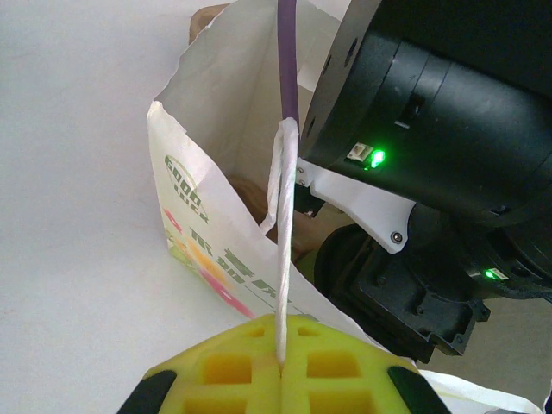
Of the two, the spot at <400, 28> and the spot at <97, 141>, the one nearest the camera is the spot at <400, 28>.
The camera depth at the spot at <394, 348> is 7.0 inches.
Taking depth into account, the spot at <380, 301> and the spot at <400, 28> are 5.0 inches apart.
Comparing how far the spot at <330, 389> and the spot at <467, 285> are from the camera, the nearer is the spot at <330, 389>.
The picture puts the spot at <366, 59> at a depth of 2.7 inches.
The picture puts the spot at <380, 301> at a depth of 6.3 inches.
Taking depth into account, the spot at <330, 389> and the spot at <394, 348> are 5.4 inches apart.
